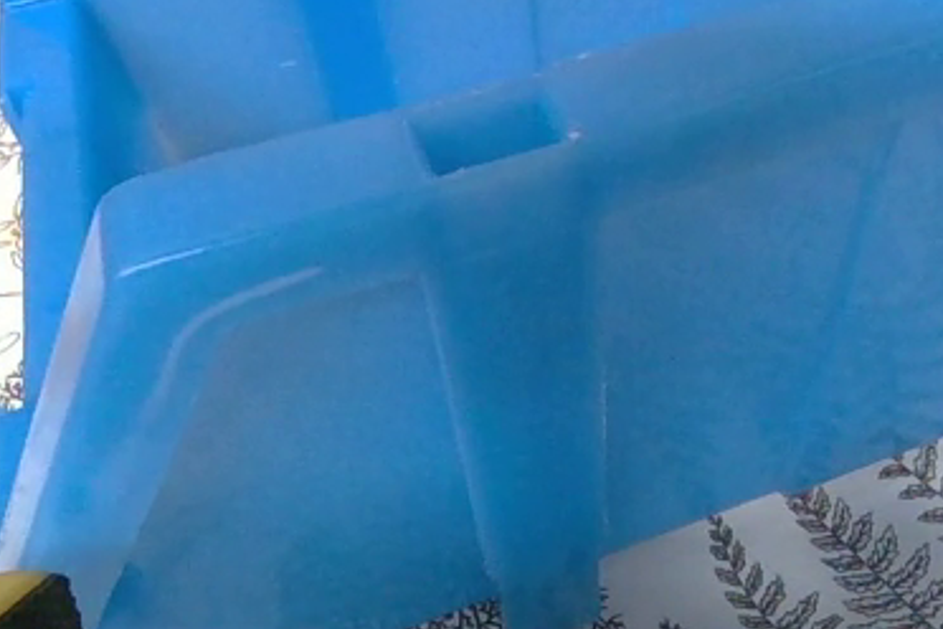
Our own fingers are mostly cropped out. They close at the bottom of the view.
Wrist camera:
You point straight at the larger blue bin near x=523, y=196 after moving 0.004 meters to the left and 0.040 meters up.
Depth-wise, along the approach, the larger blue bin lies in front of the fingers by 0.007 meters.
